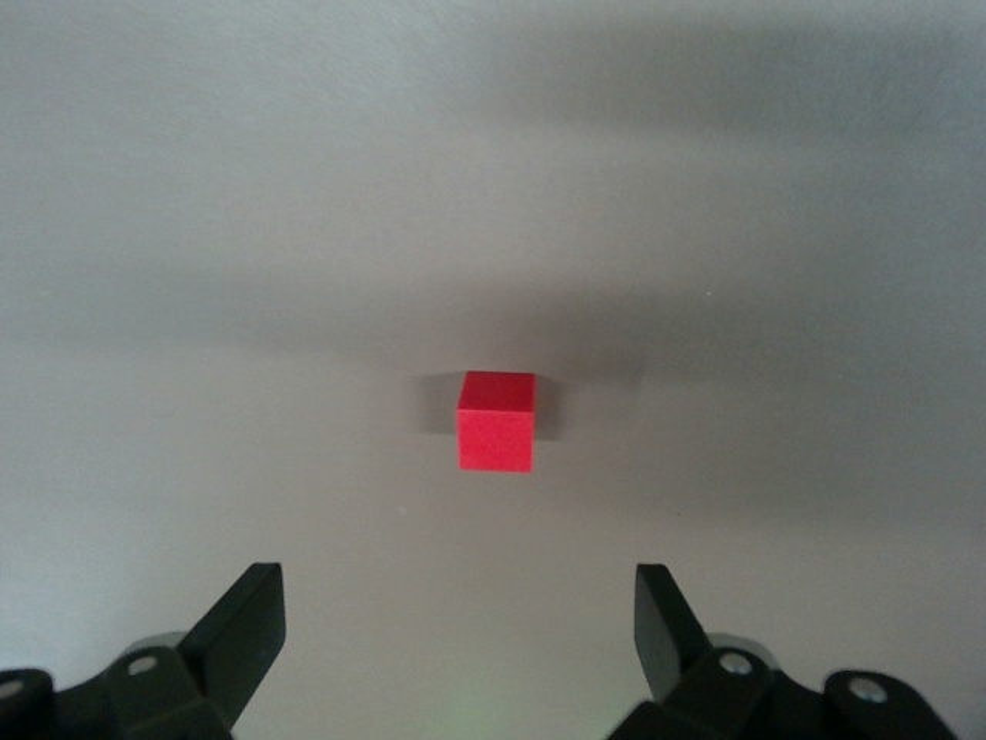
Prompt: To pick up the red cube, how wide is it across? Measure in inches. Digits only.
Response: 1.3

